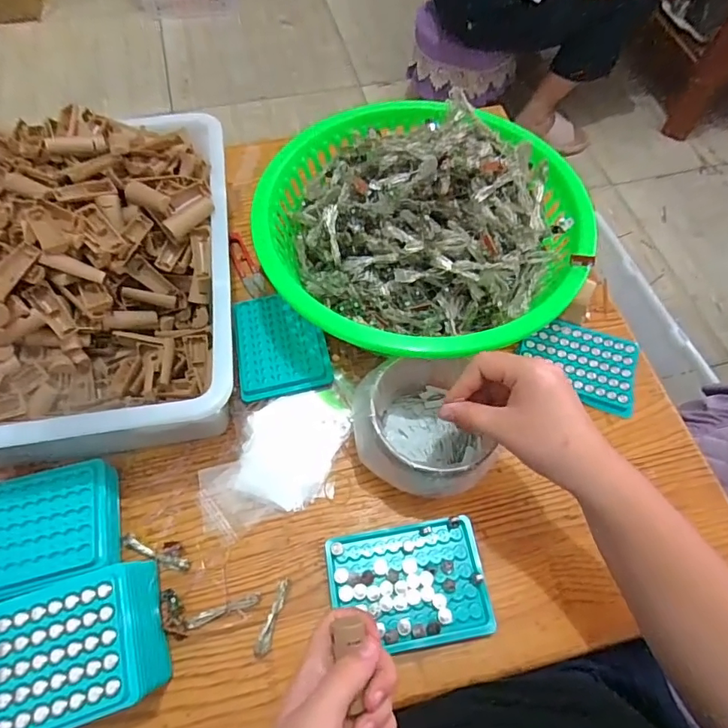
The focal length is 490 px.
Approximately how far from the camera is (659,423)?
0.50 metres

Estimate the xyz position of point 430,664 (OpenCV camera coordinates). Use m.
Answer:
(0.054, 0.244, 0.397)

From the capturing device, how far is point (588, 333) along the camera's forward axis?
1.767 feet

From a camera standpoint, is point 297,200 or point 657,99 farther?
point 657,99

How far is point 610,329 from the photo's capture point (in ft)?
1.84

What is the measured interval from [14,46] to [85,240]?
183.1 cm

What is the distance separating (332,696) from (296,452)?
0.757ft

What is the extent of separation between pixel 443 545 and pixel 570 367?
23.4cm

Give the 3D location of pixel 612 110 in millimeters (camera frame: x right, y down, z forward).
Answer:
(791, -808, 1560)

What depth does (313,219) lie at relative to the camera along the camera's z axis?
1.712 ft

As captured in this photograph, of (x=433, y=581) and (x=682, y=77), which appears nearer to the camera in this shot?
(x=433, y=581)

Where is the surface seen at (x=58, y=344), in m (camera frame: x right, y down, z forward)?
(-0.271, -0.017, 0.439)

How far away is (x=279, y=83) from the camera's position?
155.1 cm

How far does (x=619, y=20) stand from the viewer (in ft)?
4.10

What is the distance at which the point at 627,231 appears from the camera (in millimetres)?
1325

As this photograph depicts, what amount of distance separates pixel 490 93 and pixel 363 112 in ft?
3.34

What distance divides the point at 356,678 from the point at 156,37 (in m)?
2.05

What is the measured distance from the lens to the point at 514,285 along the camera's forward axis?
47.0 cm

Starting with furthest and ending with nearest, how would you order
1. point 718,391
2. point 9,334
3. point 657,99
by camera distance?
point 657,99
point 718,391
point 9,334

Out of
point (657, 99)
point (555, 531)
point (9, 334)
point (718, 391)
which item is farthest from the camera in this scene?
point (657, 99)

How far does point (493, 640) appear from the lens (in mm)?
406

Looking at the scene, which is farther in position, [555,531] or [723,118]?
[723,118]

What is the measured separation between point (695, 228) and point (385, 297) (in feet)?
4.01
